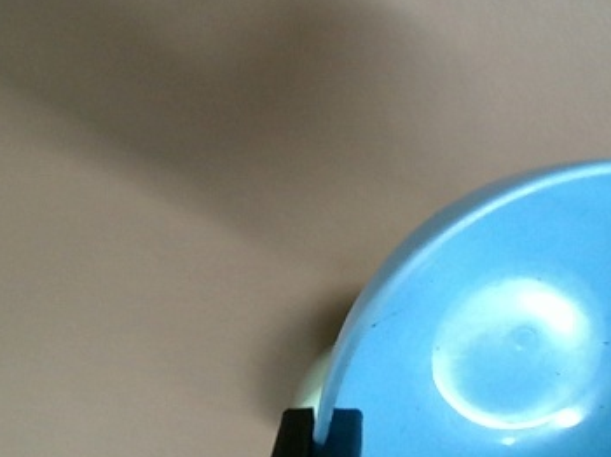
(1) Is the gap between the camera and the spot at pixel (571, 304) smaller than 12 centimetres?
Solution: no
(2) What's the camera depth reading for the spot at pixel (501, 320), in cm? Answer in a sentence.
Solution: The spot at pixel (501, 320) sits about 19 centimetres away.
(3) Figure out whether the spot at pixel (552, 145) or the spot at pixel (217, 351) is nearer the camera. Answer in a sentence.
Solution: The nearer one is the spot at pixel (552, 145).
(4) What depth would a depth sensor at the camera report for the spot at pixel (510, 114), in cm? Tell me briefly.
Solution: Estimated at 35 centimetres.
